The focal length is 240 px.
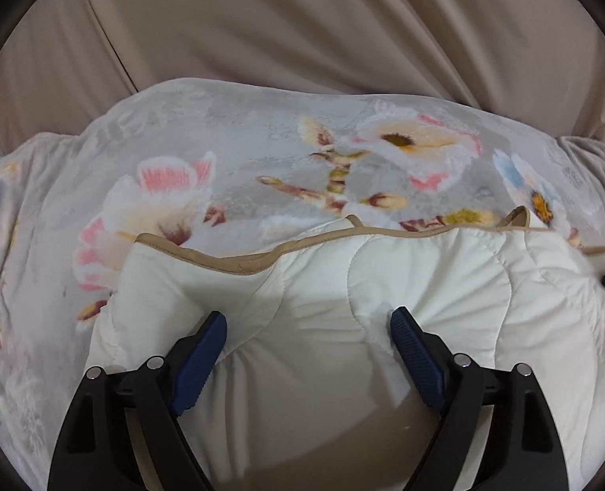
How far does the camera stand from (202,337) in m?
0.088

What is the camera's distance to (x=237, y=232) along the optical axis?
7.80 inches

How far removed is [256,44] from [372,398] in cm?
39.8

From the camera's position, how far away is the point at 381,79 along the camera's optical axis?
30.1 cm

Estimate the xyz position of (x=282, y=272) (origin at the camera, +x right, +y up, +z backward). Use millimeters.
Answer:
(-11, -15, -131)

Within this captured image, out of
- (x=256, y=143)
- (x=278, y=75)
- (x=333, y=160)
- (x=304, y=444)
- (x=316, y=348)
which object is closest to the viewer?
(x=304, y=444)

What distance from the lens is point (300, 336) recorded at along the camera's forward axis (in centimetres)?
11.4

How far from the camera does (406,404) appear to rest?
8.1cm

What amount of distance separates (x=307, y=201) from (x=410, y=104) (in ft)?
0.836

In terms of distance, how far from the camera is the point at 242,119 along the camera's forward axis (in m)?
0.285

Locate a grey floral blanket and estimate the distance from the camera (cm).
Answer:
[244,146], 26.5 cm

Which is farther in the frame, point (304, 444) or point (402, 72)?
point (402, 72)

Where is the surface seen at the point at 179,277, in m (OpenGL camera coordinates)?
(-0.066, -0.017, -0.119)

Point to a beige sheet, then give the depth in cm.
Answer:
(307,36), 24.3 cm

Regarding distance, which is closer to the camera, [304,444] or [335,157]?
[304,444]

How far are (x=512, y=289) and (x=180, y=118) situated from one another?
1.256 feet

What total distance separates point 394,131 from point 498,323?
236 millimetres

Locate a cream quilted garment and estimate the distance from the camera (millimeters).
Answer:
(307, 289), 127 millimeters

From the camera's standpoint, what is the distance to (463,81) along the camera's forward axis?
0.908 feet

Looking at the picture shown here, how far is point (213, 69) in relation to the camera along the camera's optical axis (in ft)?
0.929
